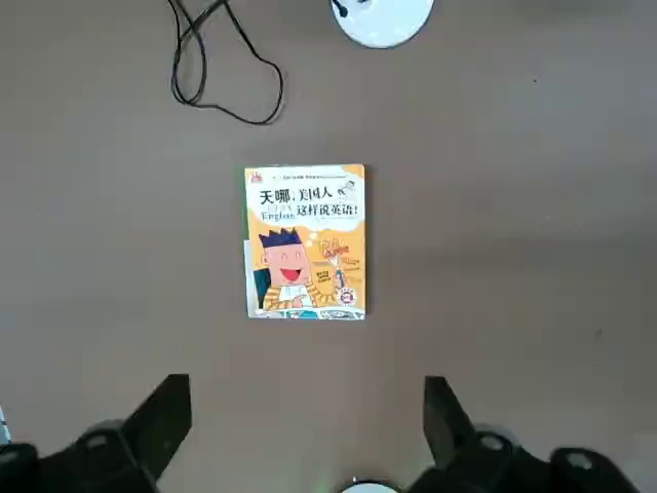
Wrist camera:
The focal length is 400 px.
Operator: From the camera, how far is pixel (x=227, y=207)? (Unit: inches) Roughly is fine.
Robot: 24
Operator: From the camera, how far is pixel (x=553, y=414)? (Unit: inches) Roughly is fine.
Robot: 26
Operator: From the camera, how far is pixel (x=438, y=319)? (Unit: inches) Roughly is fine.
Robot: 25
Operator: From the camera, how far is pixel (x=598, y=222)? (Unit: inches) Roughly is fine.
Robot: 23
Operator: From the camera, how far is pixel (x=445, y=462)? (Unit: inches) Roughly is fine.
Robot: 4
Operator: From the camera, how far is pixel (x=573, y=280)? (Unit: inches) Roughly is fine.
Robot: 24
